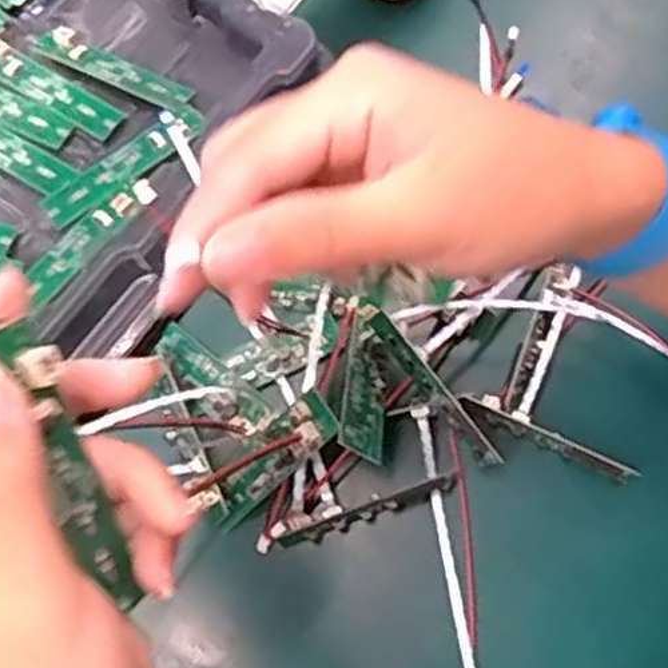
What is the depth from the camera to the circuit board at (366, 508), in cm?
37.3
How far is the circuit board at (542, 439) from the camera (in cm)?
38.0
